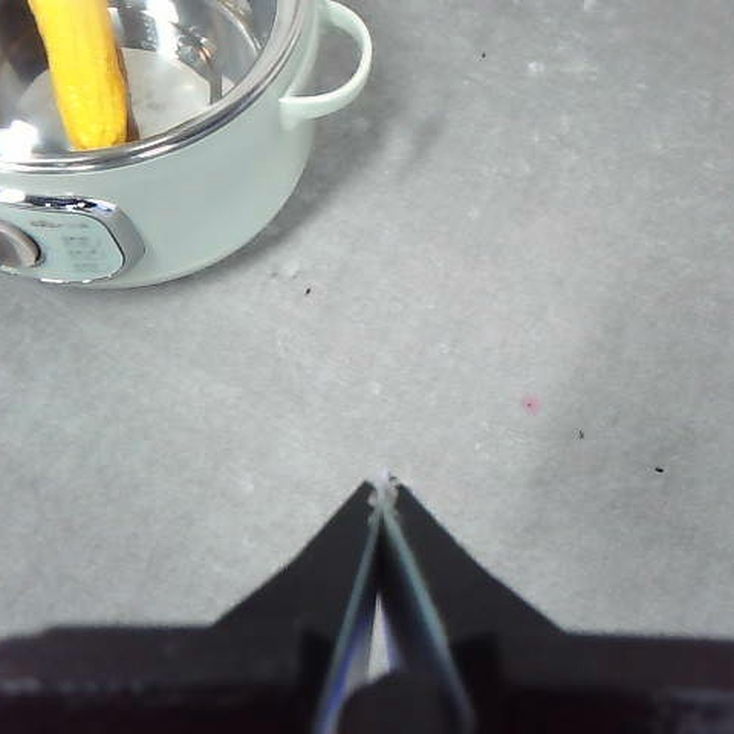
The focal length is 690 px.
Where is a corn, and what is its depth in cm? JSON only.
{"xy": [83, 78], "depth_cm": 35.5}
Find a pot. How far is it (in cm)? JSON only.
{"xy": [179, 201], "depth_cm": 34.6}
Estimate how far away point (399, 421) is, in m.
0.42
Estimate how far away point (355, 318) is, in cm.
44.1
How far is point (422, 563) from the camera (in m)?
0.10
